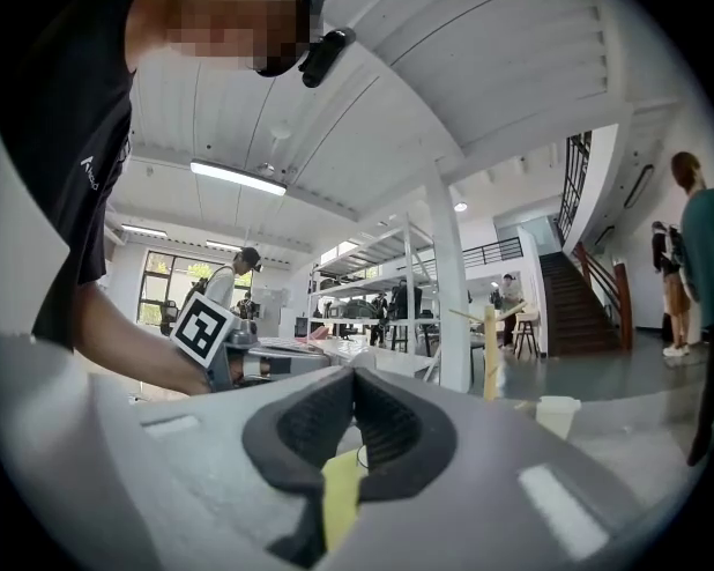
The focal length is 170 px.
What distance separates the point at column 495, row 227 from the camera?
3.06 m.
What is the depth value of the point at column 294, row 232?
3.67 m.
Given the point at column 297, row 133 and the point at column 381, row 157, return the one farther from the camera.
The point at column 381, row 157.
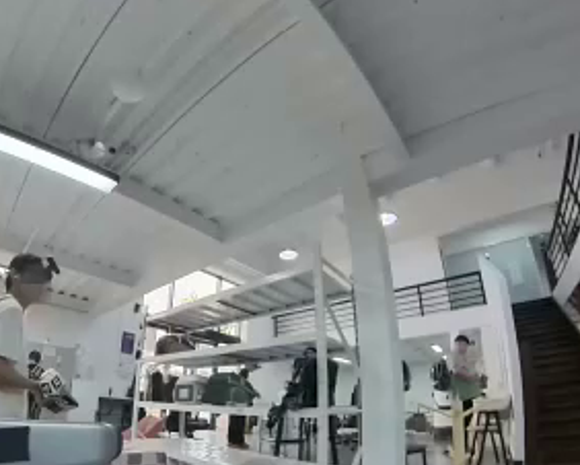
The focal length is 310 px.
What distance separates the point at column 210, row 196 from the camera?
2.84 m.
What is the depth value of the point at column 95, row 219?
2.90 m.
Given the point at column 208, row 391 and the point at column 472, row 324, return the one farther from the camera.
The point at column 472, row 324.
